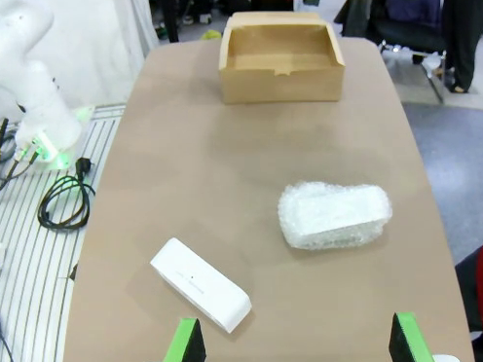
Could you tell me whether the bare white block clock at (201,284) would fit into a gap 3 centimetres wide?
No
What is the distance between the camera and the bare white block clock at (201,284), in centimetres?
41.7 centimetres
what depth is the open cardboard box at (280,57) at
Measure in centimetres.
78.5 centimetres
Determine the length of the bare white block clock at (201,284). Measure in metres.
0.139 metres
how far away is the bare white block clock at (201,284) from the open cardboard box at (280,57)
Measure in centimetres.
60.4 centimetres
